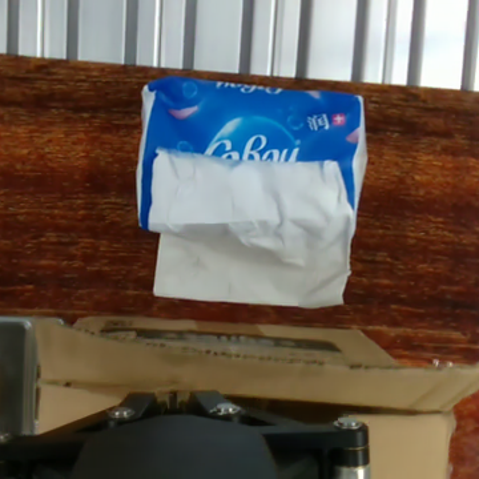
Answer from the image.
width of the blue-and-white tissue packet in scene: 5.6 inches
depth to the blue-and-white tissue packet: 14.9 inches
